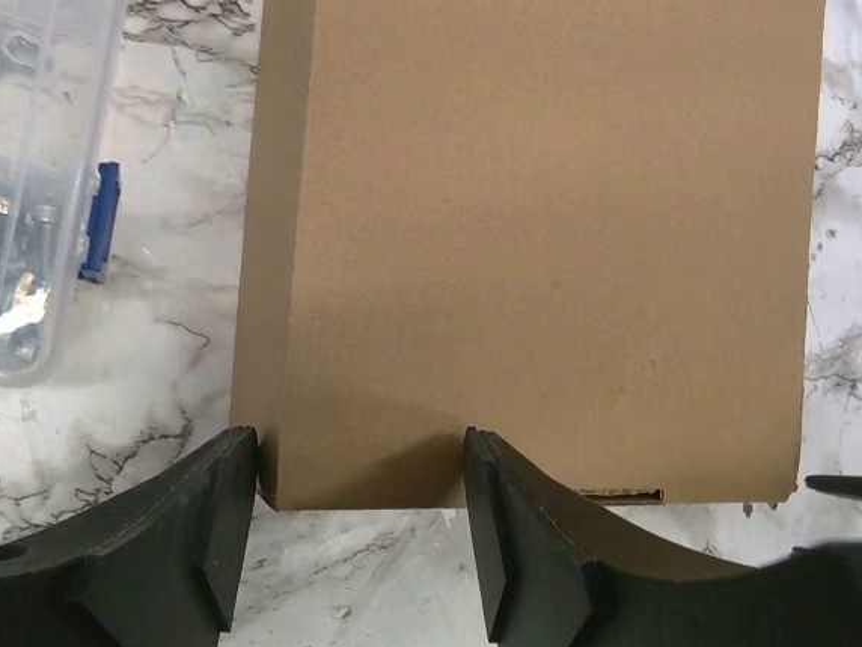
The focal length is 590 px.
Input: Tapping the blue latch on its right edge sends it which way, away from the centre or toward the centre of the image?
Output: away from the centre
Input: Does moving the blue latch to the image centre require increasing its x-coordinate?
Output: yes
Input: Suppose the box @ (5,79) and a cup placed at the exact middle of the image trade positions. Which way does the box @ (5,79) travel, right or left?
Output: right
